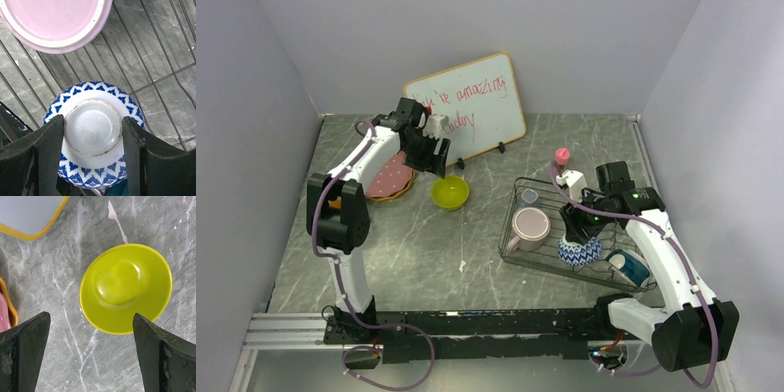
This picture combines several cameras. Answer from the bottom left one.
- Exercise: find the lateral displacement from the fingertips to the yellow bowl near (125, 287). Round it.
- For the yellow bowl near (125, 287): 4 centimetres right.
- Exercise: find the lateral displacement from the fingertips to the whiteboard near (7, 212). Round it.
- For the whiteboard near (7, 212): 7 centimetres left.
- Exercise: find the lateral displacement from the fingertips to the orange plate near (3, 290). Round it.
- For the orange plate near (3, 290): 10 centimetres left.
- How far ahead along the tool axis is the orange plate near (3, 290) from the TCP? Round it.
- 5 centimetres from the fingertips.
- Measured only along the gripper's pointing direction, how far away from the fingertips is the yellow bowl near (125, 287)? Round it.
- Looks like 9 centimetres.
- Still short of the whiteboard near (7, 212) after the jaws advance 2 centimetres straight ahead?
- Yes.
